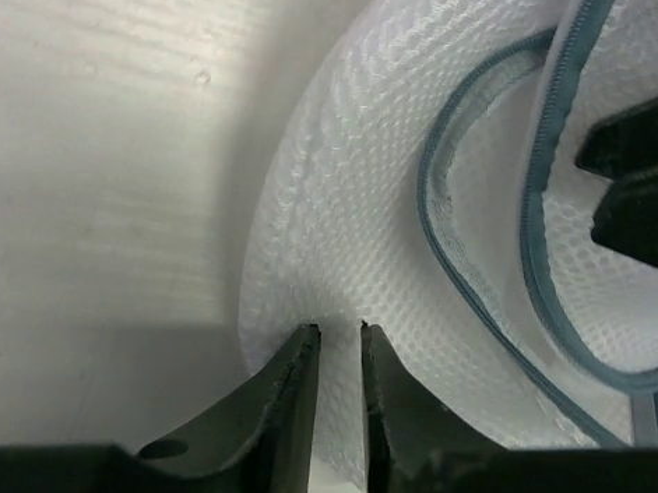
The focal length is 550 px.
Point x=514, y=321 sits 165 mm from the camera.
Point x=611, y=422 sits 191 mm from the camera.
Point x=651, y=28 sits 134 mm from the camera.
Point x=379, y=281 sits 151 mm from the camera.
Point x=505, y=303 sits 163 mm from the camera.
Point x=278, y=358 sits 120 mm from the camera.
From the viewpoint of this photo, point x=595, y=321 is 157 mm away.
